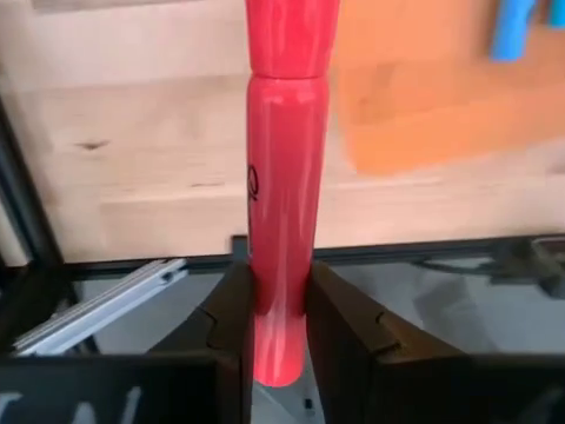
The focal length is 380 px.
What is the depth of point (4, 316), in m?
0.276
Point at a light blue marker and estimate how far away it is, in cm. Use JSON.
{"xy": [509, 18], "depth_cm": 23.0}
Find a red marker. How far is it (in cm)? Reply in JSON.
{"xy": [292, 24], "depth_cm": 6.6}
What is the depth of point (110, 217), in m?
0.321
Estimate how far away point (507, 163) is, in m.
0.293
